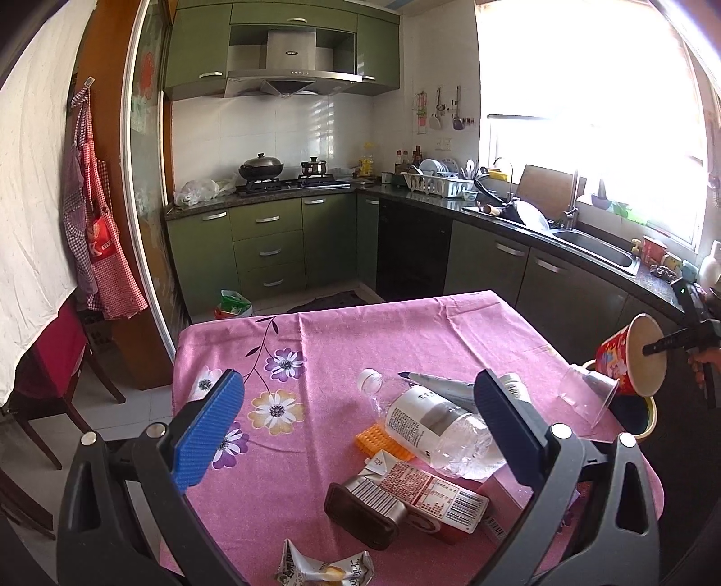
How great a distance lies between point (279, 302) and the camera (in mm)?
1898

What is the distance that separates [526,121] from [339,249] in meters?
1.540

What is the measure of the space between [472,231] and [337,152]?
1.574m

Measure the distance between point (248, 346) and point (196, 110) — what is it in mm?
2059

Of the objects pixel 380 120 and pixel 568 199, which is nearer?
pixel 568 199

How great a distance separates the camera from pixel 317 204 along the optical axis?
1747 mm

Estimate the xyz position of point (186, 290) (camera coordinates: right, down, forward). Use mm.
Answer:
(-1099, -36, 1546)

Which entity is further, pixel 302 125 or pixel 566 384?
pixel 302 125

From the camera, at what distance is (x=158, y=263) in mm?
1170

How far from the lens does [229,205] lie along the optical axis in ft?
4.851

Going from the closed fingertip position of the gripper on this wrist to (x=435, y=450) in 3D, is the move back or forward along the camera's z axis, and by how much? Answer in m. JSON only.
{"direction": "forward", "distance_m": 0.073}

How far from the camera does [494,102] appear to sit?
1.283 metres

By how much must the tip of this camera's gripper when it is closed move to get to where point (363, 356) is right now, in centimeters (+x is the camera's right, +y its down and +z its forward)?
(1.0, 5.8, 28.8)

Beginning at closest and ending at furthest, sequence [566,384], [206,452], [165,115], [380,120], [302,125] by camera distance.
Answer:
1. [206,452]
2. [566,384]
3. [165,115]
4. [302,125]
5. [380,120]

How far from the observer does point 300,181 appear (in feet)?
6.141

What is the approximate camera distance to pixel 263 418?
308mm

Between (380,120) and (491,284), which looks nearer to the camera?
(491,284)

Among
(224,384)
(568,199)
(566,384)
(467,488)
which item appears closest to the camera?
(224,384)

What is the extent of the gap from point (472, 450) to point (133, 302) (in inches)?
48.05

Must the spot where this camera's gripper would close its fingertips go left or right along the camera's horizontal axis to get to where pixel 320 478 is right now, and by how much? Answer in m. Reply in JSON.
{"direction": "left", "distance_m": 0.039}

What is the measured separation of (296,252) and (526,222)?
139.3 centimetres

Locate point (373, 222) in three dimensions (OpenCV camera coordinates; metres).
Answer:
(0.104, -0.475, 1.748)

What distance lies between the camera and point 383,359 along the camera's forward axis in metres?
0.414

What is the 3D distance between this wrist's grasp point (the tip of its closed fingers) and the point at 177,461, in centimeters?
9.1

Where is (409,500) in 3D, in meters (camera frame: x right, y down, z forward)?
(0.042, 0.166, 0.177)

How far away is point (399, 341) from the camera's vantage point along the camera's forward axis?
17.87 inches

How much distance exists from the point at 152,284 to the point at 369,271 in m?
1.388
